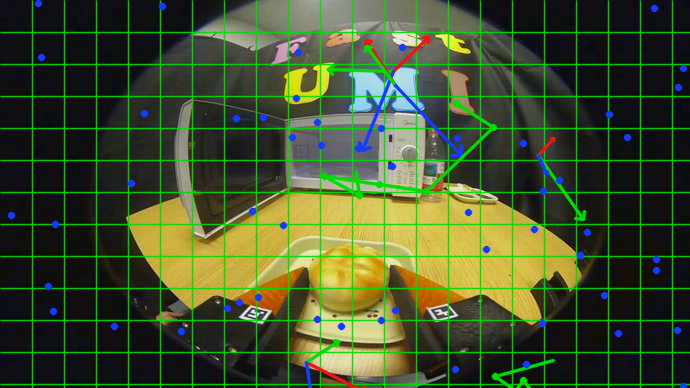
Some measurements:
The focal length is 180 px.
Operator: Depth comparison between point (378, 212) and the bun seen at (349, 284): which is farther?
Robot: Point (378, 212).
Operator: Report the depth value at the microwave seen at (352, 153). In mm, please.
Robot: 496 mm.
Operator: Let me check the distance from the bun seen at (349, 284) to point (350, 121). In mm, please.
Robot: 430 mm.
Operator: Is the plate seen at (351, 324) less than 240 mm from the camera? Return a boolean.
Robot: True
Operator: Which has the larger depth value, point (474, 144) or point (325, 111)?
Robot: Point (325, 111).
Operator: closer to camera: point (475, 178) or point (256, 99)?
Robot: Point (475, 178).
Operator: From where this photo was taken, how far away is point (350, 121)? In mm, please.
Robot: 416 mm.
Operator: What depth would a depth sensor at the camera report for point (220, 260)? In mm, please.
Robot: 190 mm.
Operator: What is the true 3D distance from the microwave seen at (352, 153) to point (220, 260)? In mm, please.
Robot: 444 mm.
